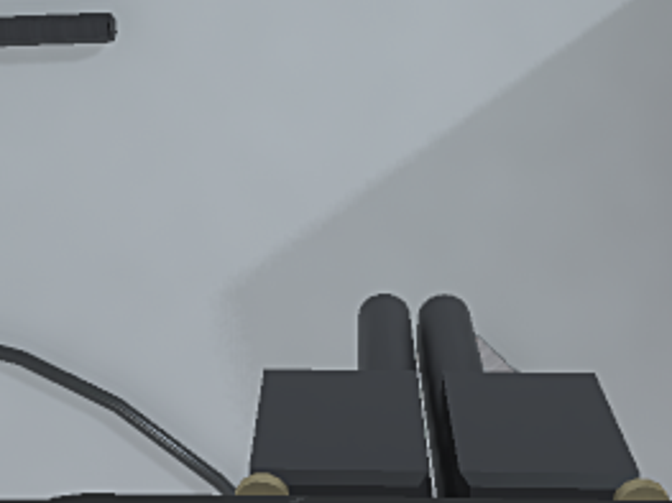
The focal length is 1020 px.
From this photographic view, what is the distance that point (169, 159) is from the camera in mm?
273

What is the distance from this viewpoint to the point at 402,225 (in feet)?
0.908

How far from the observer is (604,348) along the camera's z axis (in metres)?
0.287

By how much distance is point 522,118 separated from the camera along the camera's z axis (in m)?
0.264

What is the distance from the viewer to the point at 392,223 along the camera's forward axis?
0.907 ft

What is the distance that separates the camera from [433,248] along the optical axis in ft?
0.914
